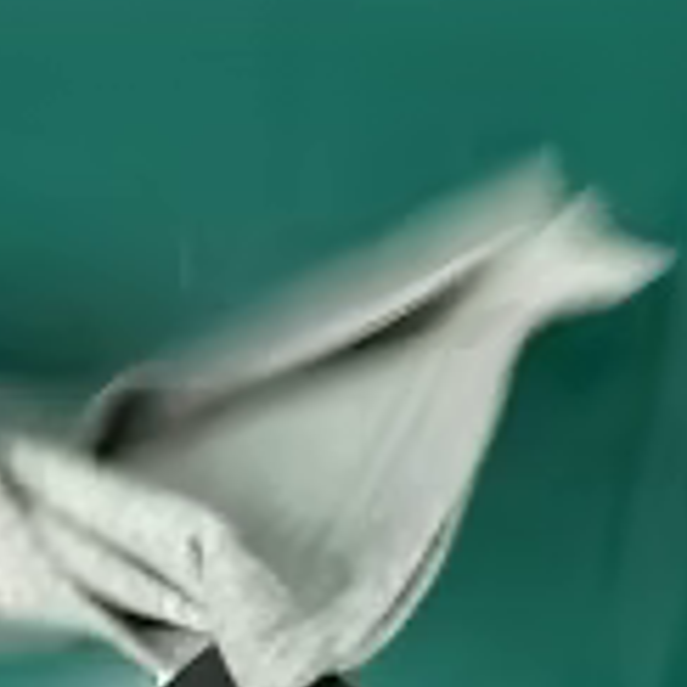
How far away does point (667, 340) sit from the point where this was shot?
402 millimetres
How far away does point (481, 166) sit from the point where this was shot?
415 millimetres
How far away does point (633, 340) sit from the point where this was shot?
403 millimetres
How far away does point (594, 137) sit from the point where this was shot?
414 millimetres
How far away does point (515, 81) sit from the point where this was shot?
420 millimetres
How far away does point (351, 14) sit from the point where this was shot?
431 millimetres
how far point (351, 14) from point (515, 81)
57 millimetres
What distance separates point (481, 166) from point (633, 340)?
71 millimetres
